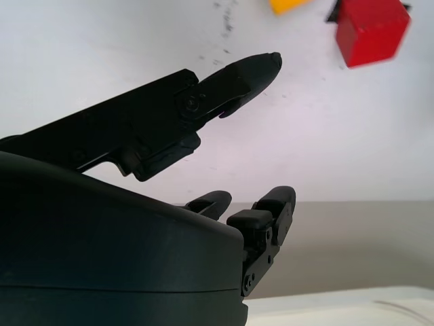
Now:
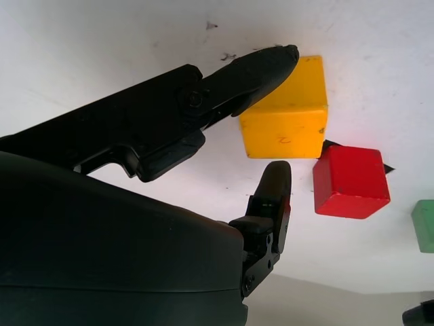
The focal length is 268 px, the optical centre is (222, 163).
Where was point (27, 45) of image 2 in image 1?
out of view
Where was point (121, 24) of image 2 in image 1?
out of view
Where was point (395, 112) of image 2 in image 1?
out of view
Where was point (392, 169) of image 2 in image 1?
[409, 6]
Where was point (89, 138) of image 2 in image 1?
on the gripper
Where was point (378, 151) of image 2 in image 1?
out of view
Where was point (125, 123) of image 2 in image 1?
on the gripper
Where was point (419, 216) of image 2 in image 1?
out of view
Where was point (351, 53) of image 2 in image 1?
out of view
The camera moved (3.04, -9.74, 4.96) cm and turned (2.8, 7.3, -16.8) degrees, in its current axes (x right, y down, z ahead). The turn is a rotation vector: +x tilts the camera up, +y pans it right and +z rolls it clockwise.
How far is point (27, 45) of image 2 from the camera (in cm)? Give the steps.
Same point in image 1: out of view, so can't triangulate
Estimated depth ≈ 18.5 cm
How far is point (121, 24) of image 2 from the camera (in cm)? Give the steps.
Same point in image 1: out of view, so can't triangulate
Estimated depth ≈ 16.2 cm
